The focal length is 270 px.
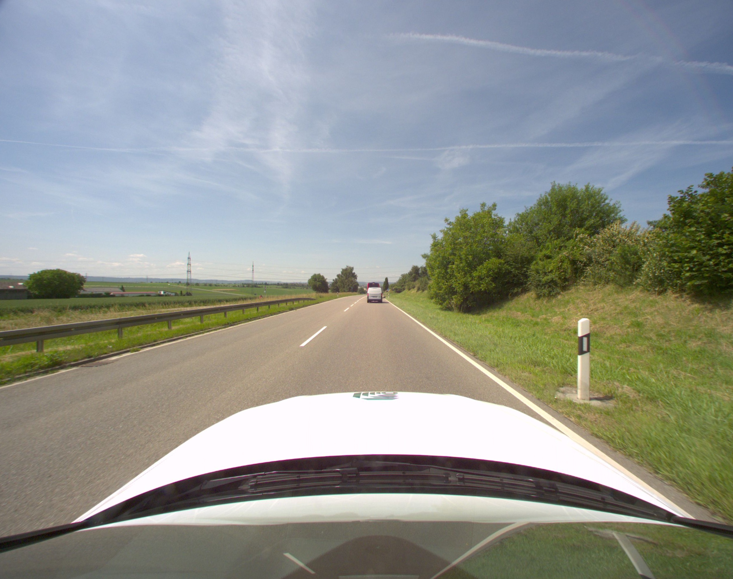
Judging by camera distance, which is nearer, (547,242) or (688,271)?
(688,271)

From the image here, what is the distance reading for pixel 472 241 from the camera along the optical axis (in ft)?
66.2

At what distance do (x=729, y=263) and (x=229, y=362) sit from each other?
12241mm

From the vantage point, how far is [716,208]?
6.84m

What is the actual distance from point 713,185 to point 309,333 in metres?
12.0

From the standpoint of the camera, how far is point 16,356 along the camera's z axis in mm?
6279

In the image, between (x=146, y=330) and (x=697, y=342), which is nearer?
(x=697, y=342)

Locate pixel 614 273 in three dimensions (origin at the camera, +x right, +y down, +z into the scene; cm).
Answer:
(1003, -59, 1131)

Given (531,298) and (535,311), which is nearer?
(535,311)

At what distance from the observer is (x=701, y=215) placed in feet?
23.3

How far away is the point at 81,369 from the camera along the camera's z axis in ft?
18.2

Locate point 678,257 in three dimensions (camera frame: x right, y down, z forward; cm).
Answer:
(821, -79, 734)

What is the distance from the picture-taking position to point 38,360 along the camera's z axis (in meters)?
5.40

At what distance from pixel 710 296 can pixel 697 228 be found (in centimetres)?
181

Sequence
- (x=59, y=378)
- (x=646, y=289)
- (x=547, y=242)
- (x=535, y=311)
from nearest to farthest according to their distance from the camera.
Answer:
(x=59, y=378), (x=646, y=289), (x=535, y=311), (x=547, y=242)

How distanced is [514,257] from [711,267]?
9742 mm

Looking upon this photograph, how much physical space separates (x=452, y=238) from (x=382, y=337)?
12546 millimetres

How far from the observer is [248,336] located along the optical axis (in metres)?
9.27

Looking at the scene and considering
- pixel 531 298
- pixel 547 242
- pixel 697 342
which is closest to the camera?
pixel 697 342

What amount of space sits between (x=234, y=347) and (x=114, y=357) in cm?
255

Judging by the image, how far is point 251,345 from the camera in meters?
7.62

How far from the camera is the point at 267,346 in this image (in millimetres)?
7546

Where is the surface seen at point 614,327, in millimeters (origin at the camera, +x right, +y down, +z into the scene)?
(7368, 1175, 8312)
